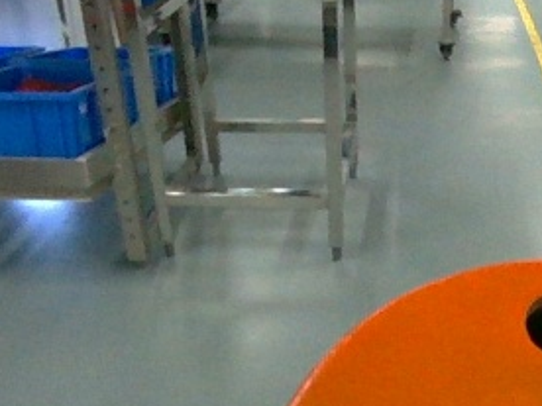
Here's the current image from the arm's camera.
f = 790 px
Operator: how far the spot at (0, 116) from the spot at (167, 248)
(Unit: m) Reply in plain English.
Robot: The Euclidean distance from the spot at (0, 116) to the spot at (167, 248) measures 0.55 m.
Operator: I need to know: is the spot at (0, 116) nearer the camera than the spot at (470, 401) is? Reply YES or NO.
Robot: NO
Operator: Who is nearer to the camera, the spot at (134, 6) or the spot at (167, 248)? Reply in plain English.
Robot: Between the spot at (134, 6) and the spot at (167, 248), the one closer to the camera is the spot at (134, 6).
